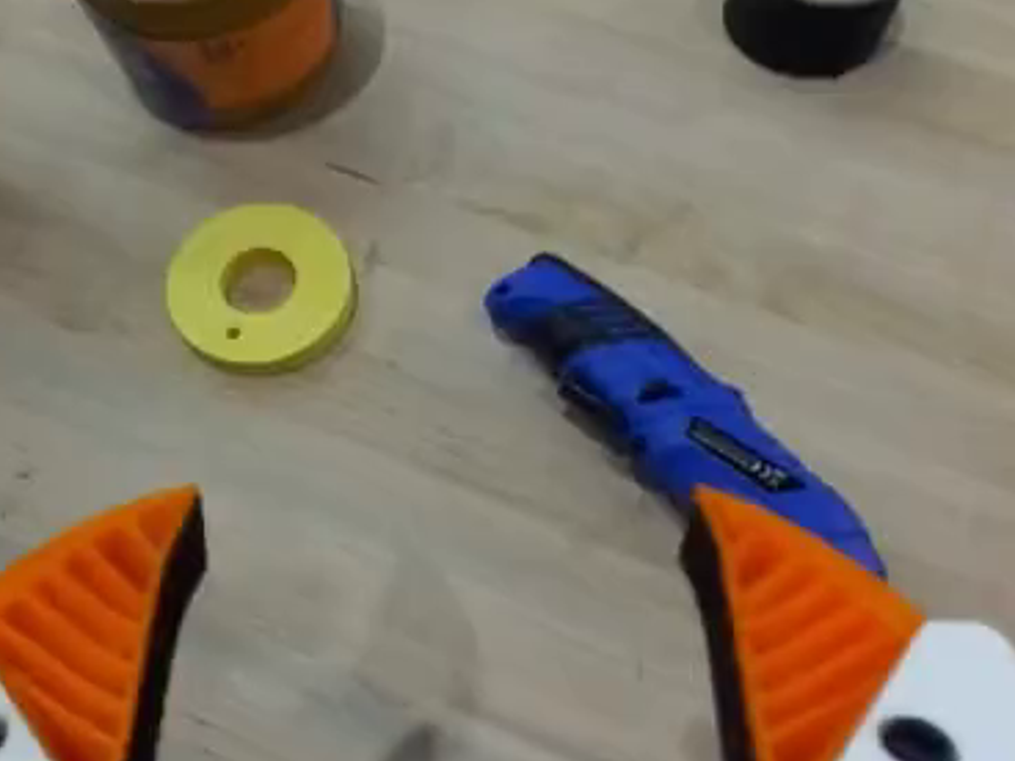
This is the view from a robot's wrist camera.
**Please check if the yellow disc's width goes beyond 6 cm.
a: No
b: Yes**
b

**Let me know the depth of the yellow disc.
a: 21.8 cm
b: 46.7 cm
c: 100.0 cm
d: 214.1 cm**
b

